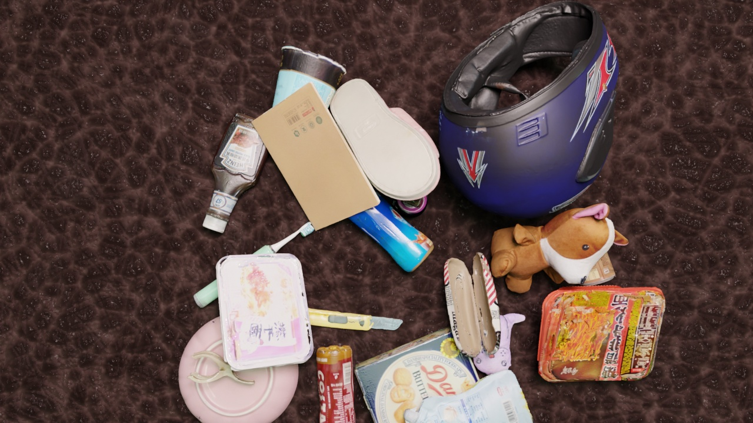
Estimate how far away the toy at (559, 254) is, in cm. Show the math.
Endpoints: (490, 266), (627, 239)
Real size ≈ 21.5 cm
Size in pixels = sqrt((627 - 490)^2 + (266 - 239)^2) = 140 px
Focal length ≈ 540 px
Distance = focal length * real size / size in pixels = 540 * 21.5 / 140 = 82.9 cm
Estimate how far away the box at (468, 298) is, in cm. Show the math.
Endpoints: (475, 254), (492, 355)
Real size ≈ 16.3 cm
Size in pixels = sqrt((492 - 475)^2 + (355 - 254)^2) = 102 px
Distance = focal length * real size / size in pixels = 540 * 16.3 / 102 = 86.3 cm
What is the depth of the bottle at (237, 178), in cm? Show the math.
Endpoints: (252, 118), (209, 229)
Real size ≈ 19.7 cm
Size in pixels = sqrt((252 - 209)^2 + (229 - 118)^2) = 119 px
Distance = focal length * real size / size in pixels = 540 * 19.7 / 119 = 89.4 cm
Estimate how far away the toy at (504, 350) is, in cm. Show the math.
Endpoints: (522, 314), (485, 373)
Real size ≈ 11.3 cm
Size in pixels = sqrt((522 - 485)^2 + (373 - 314)^2) = 70 px
Distance = focal length * real size / size in pixels = 540 * 11.3 / 70 = 87.2 cm
